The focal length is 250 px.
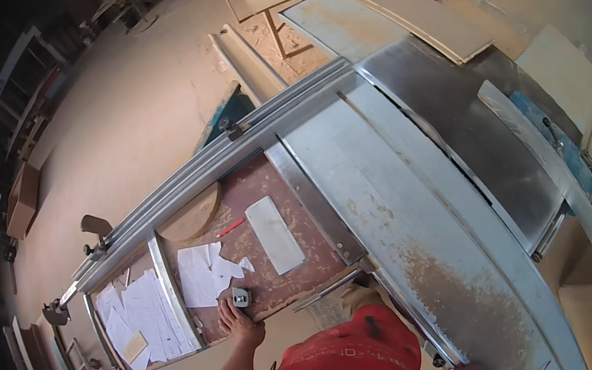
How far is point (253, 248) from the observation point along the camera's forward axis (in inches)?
29.55

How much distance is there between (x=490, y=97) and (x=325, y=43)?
0.71 metres

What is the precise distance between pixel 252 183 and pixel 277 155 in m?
0.13

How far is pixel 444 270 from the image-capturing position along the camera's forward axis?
0.57 m

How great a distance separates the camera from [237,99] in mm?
1393

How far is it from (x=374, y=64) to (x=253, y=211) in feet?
2.26

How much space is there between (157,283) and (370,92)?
104.2cm

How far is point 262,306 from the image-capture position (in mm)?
684

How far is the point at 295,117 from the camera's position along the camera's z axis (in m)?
0.79

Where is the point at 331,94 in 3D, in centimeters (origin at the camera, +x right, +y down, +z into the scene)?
(11.7, -30.7, 80.4)

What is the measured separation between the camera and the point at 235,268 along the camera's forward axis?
739 mm

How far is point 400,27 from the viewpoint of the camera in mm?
858

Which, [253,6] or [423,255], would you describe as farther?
[253,6]

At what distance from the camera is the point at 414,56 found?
0.79m

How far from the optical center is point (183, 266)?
785 mm

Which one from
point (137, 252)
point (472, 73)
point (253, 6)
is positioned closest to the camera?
point (472, 73)

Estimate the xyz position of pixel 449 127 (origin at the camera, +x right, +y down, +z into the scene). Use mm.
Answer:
(487, -175, 677)

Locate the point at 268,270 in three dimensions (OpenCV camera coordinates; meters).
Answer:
(-0.084, 0.257, 0.717)

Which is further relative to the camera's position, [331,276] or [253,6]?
[253,6]

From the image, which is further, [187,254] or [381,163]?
[187,254]

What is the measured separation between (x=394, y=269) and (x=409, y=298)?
0.10 metres

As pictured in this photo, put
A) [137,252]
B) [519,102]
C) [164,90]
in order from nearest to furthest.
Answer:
[519,102]
[137,252]
[164,90]

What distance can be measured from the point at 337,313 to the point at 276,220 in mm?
946
